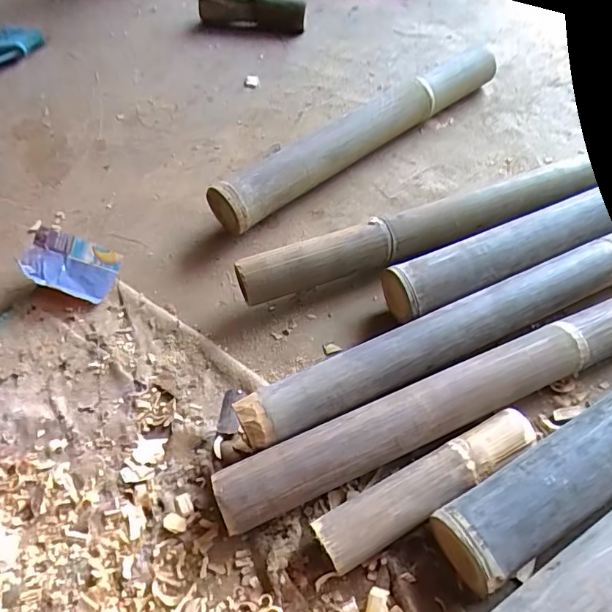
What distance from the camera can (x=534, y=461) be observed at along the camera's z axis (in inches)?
17.77

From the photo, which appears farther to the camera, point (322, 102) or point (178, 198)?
point (322, 102)

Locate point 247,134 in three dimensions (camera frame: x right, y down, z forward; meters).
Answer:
(-0.105, -0.311, 0.877)

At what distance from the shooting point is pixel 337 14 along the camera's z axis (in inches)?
43.25

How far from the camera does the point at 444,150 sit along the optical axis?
0.826 metres

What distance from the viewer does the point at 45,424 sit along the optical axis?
55.2 cm

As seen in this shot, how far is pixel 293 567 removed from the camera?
0.461 meters

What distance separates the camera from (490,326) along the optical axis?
55.5 centimetres

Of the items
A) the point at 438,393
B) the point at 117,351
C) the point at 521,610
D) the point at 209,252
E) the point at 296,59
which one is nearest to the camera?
the point at 521,610

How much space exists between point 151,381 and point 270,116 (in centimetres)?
55.7

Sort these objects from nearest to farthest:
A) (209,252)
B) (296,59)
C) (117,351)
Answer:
(117,351) → (209,252) → (296,59)

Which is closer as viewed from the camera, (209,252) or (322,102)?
(209,252)

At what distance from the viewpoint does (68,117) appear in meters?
0.883

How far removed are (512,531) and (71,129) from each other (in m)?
0.921

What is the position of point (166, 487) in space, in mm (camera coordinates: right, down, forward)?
(-147, 191, 510)

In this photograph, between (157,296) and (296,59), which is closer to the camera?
(157,296)

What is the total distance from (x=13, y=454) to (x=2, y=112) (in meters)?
0.697

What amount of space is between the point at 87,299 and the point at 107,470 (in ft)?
0.789

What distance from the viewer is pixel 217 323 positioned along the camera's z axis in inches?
25.11

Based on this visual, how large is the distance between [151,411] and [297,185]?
15.02 inches

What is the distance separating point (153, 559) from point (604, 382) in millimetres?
530

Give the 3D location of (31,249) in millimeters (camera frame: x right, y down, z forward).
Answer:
(-384, -78, 677)

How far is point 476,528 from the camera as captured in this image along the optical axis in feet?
1.350
